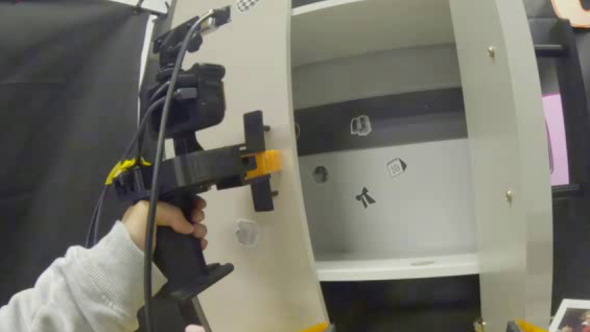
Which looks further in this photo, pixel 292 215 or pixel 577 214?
pixel 577 214

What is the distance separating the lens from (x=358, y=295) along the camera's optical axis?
72.7cm

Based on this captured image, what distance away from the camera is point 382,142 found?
65.0 cm

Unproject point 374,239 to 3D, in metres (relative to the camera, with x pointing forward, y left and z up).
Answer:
(0.673, -0.162, -0.175)

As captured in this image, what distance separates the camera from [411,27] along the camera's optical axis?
515 mm

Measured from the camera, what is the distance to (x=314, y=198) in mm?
728

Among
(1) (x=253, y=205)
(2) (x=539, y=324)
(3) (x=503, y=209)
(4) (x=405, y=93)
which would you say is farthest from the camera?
(4) (x=405, y=93)

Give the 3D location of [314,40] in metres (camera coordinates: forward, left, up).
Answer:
(0.576, -0.019, 0.257)

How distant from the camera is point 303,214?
46.1cm

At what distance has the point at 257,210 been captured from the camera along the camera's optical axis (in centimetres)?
45.0

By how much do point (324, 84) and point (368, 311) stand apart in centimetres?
59.6

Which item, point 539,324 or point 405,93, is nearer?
point 539,324

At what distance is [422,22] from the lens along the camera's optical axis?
491 millimetres

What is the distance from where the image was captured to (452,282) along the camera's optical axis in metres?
0.63

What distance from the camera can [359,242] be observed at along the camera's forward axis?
689mm

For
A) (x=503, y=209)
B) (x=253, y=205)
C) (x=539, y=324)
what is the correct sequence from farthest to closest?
(x=253, y=205)
(x=503, y=209)
(x=539, y=324)

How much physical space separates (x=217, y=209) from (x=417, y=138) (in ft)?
1.30

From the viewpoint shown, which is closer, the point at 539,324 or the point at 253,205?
the point at 539,324

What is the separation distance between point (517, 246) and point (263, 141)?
34.4 cm

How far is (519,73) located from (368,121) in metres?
0.54

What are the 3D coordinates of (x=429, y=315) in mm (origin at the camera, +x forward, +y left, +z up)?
(628, -277, -378)

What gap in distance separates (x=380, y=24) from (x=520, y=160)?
18.24 inches

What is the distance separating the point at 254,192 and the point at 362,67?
0.39 m
